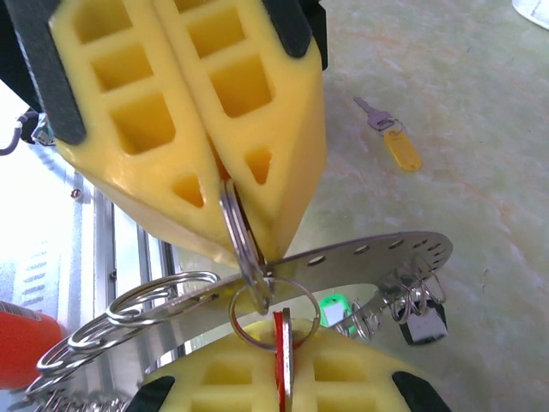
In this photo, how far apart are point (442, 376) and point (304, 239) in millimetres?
136

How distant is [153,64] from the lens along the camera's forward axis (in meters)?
0.06

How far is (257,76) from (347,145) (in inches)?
10.70

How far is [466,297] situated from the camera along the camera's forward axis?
242 millimetres

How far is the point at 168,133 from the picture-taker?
6.6 centimetres

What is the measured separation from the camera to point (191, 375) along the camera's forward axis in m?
0.06

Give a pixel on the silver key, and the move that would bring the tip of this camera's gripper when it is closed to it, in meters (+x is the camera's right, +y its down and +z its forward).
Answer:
(288,365), offset (0.001, -0.006, -0.028)

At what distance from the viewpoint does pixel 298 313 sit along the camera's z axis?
247 millimetres

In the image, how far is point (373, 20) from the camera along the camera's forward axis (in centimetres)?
42.0

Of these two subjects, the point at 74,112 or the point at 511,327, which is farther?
the point at 511,327

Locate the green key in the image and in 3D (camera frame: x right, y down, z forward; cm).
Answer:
(330, 309), at (3.7, 7.1, 23.0)

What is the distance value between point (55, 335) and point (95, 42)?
0.26 m

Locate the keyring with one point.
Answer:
(418, 299)

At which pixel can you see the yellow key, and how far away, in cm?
(395, 143), 31.5 cm

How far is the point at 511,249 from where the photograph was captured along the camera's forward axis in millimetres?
256

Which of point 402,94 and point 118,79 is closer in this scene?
point 118,79

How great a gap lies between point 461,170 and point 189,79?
11.67 inches

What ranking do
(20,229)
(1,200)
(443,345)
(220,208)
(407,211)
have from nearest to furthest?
(220,208) < (443,345) < (407,211) < (20,229) < (1,200)

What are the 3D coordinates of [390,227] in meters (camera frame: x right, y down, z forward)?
(0.094, 0.017, 0.276)

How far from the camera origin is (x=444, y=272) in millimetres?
252

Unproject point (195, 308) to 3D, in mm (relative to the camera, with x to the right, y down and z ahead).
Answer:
(-22, 27, 88)
